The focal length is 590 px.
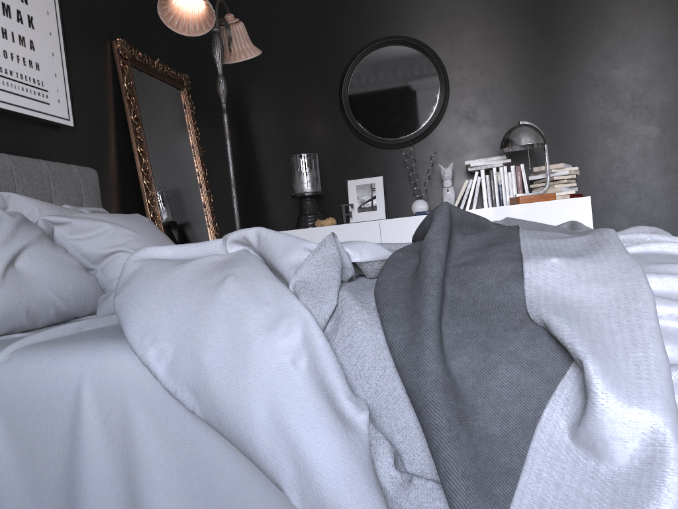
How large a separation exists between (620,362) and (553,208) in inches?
134

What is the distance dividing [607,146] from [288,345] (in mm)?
4235

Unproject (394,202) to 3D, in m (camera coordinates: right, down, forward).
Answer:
(0.47, -0.54, 4.97)

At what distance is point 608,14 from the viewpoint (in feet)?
14.9

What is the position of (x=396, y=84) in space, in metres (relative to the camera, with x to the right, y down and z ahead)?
(0.48, -1.51, 4.88)

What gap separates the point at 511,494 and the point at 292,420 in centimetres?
39

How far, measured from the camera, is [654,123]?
14.8 ft

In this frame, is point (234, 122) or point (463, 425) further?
point (234, 122)

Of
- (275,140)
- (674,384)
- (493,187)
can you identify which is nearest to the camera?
(674,384)

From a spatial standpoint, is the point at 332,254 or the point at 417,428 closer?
the point at 417,428

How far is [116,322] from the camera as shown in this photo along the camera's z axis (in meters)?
1.73

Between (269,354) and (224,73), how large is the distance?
4.58 m

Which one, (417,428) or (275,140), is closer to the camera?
(417,428)

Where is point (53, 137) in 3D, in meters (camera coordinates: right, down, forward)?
(-1.51, -0.68, 3.11)

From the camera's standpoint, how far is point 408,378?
0.99 m

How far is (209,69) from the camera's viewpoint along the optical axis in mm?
5213

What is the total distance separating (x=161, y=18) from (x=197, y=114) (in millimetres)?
1580

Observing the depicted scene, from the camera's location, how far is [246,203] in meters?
5.25

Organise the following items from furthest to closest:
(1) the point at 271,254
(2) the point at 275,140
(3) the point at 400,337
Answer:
(2) the point at 275,140, (1) the point at 271,254, (3) the point at 400,337

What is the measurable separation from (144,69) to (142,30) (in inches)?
13.2

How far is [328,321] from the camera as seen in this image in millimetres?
1219

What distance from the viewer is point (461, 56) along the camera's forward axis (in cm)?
478

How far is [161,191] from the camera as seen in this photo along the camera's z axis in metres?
3.95
